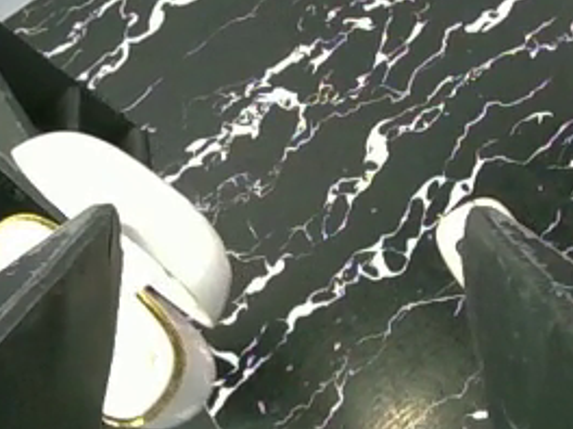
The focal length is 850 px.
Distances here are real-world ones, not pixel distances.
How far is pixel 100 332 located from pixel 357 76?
18.19 inches

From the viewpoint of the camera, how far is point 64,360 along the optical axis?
0.113 m

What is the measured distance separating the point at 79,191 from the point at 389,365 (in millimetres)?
332

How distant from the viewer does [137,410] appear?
0.160 metres

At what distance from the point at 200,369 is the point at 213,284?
17mm

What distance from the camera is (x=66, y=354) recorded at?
4.50 inches

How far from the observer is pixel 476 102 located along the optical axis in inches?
21.13

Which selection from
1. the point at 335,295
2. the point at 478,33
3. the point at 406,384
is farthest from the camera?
the point at 478,33

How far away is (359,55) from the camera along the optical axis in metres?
0.579

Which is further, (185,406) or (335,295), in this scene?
(335,295)

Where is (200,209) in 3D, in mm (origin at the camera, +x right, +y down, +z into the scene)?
(-56, -4, 565)

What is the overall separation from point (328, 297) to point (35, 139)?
13.43 inches

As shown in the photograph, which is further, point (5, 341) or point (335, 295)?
point (335, 295)

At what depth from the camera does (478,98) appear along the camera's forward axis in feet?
1.761

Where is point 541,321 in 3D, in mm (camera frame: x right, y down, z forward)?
(30, 13, 103)

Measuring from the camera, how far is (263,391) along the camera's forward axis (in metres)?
0.499

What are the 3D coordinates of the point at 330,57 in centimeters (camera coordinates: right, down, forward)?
(3.1, -11.0, 58.6)

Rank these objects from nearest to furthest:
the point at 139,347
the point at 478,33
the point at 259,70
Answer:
the point at 139,347 < the point at 478,33 < the point at 259,70

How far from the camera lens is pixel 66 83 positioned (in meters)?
0.238

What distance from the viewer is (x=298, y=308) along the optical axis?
51.4 centimetres

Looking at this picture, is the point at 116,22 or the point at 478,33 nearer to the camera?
the point at 478,33

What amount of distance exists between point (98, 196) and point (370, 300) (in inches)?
13.45

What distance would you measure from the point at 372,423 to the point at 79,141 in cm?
32.9
